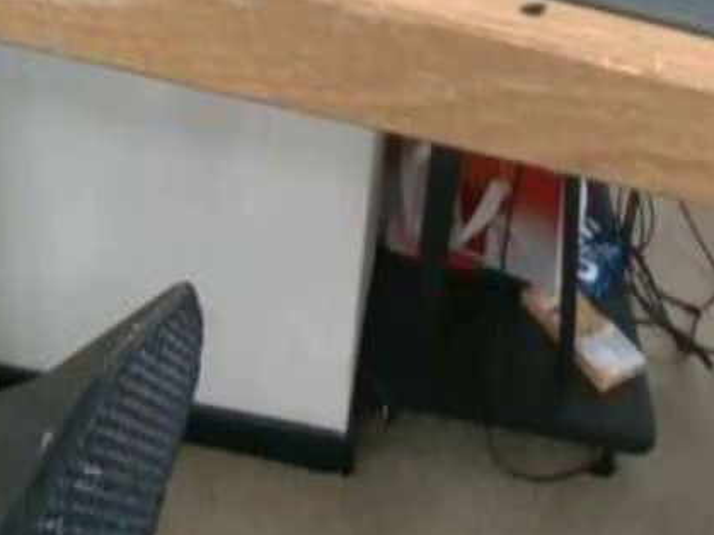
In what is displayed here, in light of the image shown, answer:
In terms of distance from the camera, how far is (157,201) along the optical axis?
0.994m

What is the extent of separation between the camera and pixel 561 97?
0.165 meters

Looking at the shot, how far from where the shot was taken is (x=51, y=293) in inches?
41.92

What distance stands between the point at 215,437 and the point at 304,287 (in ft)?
0.702

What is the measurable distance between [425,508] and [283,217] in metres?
0.352

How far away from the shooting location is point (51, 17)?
6.83 inches

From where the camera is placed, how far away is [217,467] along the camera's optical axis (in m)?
1.114

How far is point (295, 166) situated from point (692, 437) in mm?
717

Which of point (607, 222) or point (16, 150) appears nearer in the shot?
point (16, 150)

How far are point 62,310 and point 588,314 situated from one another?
2.427 feet

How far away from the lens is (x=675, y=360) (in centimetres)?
136.6

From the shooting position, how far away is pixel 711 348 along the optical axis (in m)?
1.398

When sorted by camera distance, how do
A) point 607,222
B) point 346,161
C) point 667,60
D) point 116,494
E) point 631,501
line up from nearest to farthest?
point 116,494, point 667,60, point 346,161, point 631,501, point 607,222

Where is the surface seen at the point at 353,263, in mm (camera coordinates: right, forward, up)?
(-4, 996, 4)

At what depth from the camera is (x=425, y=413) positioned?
3.986 feet

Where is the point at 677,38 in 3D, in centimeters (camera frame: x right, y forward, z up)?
(7.0, 17.4, 3.8)

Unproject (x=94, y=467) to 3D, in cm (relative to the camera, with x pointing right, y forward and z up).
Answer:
(-2.8, 9.3, -1.6)

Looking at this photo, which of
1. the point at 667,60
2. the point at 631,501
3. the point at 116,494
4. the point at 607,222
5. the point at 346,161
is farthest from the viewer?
the point at 607,222

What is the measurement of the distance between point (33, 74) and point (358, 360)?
49.4cm

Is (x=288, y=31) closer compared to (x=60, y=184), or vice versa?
(x=288, y=31)

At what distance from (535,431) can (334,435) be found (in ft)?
0.925

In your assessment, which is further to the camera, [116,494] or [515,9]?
[515,9]

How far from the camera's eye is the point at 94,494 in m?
0.093
